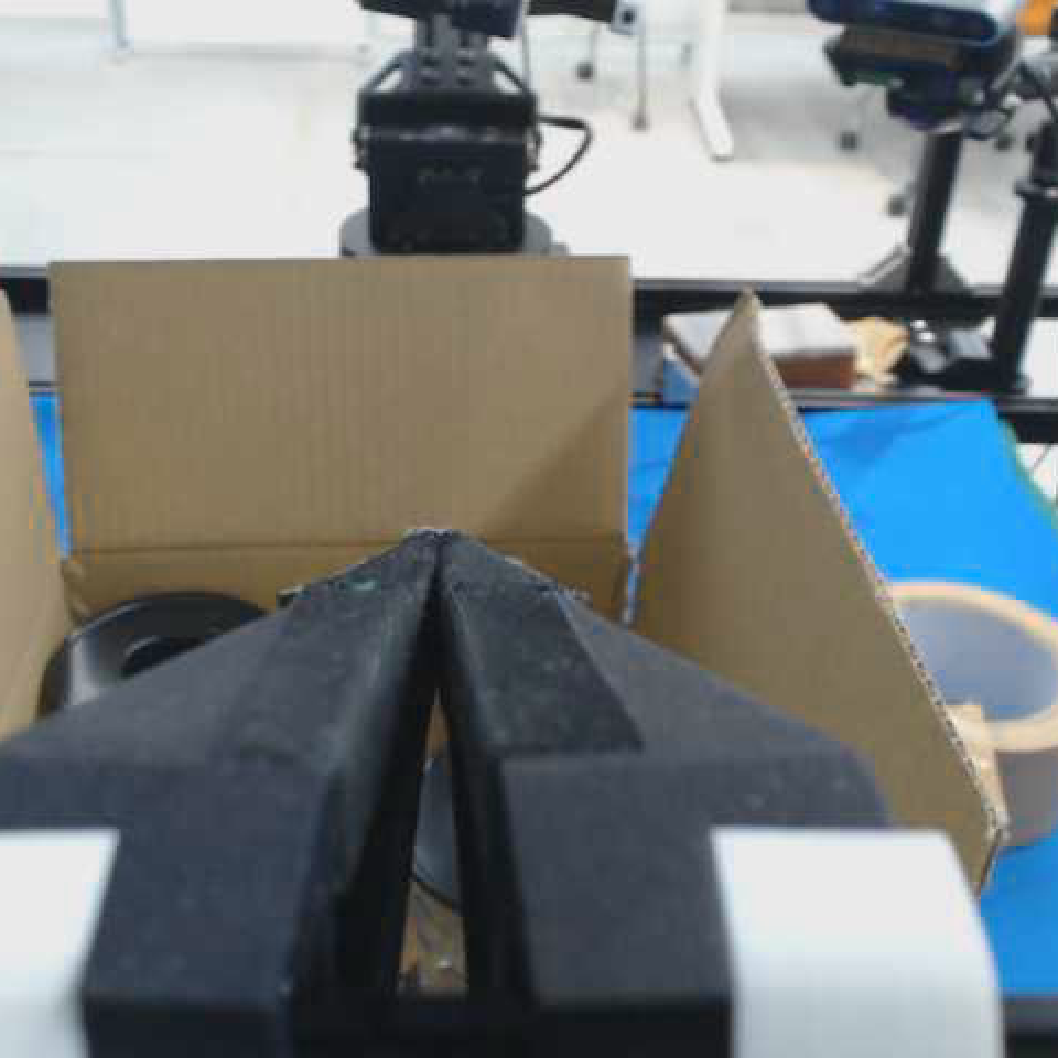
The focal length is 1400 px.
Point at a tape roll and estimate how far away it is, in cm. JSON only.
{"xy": [150, 629], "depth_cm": 47.3}
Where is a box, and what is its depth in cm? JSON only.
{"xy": [267, 417], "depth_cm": 47.1}
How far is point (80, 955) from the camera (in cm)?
6.4
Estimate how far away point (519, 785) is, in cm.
7.5
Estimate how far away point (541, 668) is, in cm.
10.0
